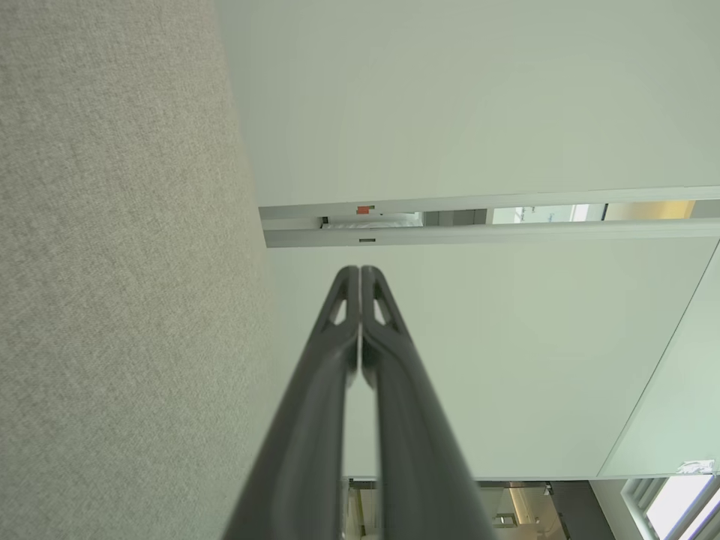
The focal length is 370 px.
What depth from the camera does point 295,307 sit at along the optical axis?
34.15 inches

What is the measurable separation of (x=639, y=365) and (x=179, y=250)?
1153mm

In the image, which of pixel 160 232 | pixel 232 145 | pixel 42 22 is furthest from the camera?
pixel 232 145

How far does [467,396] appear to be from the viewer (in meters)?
1.03

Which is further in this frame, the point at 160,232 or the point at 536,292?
the point at 536,292

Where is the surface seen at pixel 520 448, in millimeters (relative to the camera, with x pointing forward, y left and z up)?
(1146, -498, -553)

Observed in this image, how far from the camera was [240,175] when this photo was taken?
0.37 meters

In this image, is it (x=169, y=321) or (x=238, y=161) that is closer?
(x=169, y=321)

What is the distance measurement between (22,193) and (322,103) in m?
0.56

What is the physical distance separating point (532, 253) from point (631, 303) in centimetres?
30.4

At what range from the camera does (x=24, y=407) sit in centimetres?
14.0

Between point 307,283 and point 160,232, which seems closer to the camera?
point 160,232

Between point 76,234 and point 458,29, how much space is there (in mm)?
615

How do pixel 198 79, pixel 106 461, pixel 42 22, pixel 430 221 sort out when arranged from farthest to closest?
pixel 430 221 > pixel 198 79 > pixel 106 461 > pixel 42 22

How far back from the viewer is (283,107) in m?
0.63

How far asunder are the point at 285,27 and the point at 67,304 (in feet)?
1.88

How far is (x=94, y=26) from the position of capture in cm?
17.1

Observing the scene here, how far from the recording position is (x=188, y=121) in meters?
0.26

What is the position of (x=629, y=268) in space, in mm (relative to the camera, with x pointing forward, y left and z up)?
(800, -592, 4)

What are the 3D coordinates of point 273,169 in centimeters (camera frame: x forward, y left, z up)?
(69.5, 16.7, 19.7)

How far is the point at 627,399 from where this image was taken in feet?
3.39

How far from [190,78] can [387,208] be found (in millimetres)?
498

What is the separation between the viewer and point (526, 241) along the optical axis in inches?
30.30
